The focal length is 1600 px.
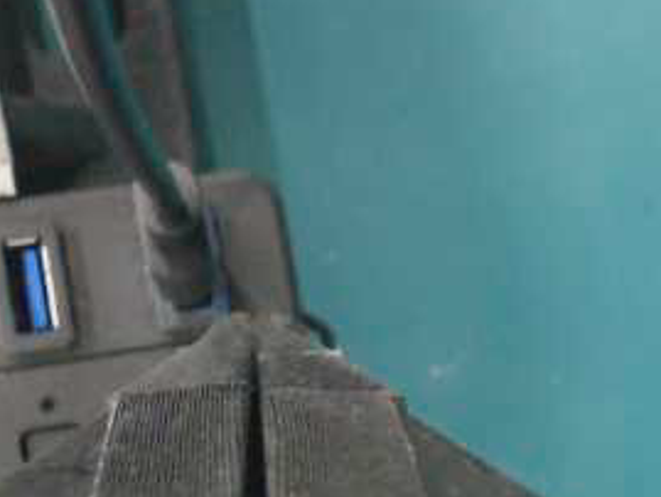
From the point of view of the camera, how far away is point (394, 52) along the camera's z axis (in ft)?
0.946

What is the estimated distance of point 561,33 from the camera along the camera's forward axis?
0.295 metres

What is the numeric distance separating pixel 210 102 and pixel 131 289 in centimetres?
7.3

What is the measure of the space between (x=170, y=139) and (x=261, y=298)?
52 millimetres

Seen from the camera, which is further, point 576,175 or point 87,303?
point 576,175

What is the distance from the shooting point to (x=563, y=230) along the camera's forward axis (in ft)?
0.944

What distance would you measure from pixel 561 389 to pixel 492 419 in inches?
0.54

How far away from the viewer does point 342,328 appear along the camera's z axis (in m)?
0.277

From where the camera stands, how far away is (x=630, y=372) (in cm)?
28.5

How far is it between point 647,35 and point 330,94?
0.061 m

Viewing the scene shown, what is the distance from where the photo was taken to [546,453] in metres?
0.279

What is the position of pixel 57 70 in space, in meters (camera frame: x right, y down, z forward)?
(-0.044, -0.029, 0.262)

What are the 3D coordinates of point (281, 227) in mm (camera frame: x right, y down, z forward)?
(-7, -3, 220)

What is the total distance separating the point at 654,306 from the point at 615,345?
0.010m

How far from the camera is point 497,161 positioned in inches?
11.34

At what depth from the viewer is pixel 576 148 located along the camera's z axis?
291 mm

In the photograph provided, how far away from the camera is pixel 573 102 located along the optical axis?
0.961 ft

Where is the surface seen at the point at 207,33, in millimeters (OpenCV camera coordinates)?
(-21, -37, 279)

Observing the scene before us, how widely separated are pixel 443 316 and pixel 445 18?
5.4cm
